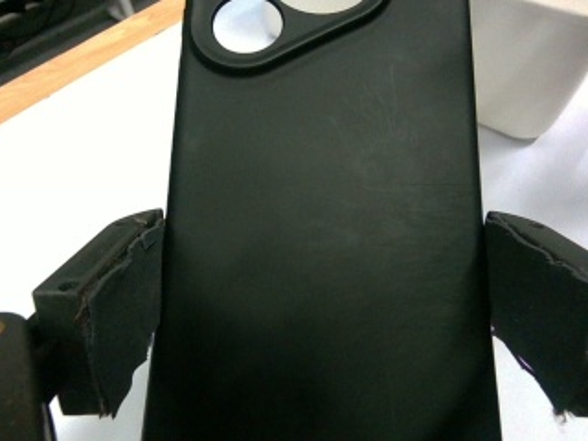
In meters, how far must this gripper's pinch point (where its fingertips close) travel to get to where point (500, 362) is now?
0.144

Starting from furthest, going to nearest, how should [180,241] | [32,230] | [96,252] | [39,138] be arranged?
1. [39,138]
2. [32,230]
3. [180,241]
4. [96,252]

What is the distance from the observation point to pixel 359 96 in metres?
0.101

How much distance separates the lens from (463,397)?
0.281ft

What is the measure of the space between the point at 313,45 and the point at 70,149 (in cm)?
27.5

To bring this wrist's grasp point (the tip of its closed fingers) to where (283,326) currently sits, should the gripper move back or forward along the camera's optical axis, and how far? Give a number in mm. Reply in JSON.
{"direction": "back", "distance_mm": 22}

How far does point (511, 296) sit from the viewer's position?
0.085 m

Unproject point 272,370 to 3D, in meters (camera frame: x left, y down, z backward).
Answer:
(0.005, 0.034, -0.090)

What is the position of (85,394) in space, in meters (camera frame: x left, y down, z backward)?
(0.036, 0.030, -0.067)

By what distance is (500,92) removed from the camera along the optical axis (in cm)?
26.6

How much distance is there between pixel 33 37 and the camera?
165.3cm

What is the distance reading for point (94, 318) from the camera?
66 mm

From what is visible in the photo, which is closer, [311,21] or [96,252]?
[96,252]

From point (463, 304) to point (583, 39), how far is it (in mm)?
210

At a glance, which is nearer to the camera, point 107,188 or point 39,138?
point 107,188

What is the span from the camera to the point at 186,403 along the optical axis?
90 mm

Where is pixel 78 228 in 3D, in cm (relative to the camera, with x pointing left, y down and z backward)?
(14.6, 0.6, -26.5)

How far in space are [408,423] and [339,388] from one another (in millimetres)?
16

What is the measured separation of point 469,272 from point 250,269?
5.0cm

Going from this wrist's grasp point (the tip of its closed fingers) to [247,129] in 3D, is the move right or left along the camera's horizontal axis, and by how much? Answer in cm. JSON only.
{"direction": "left", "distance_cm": 1.9}

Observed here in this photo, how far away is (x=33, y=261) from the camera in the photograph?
25.1 cm

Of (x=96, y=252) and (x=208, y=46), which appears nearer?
(x=96, y=252)

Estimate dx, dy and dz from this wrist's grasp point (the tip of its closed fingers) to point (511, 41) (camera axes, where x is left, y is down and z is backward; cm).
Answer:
(-12.3, -11.4, -12.5)

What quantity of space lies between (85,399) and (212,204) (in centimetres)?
5.0

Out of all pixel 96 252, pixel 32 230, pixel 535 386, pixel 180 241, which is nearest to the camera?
pixel 96 252

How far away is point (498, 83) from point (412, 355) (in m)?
0.238

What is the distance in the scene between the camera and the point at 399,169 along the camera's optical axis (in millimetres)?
97
